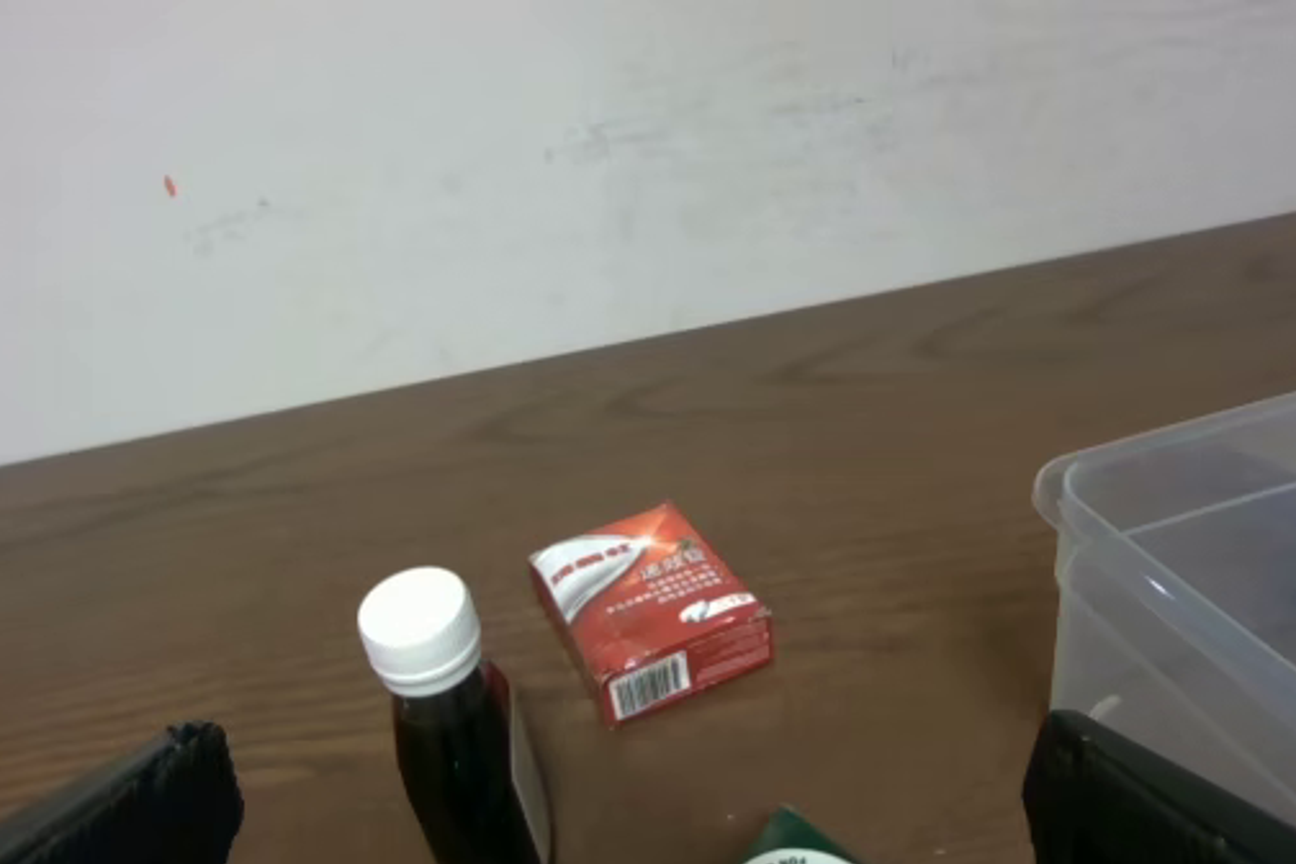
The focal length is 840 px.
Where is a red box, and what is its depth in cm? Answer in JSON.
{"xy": [659, 615], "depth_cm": 31.7}
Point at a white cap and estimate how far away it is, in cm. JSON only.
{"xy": [417, 618], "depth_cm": 22.0}
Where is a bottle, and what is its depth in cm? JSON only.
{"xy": [477, 788], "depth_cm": 23.3}
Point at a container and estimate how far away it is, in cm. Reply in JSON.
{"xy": [1217, 515], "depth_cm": 27.7}
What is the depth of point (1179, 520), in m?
0.273
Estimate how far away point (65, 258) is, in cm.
54.4
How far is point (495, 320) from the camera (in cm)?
60.0
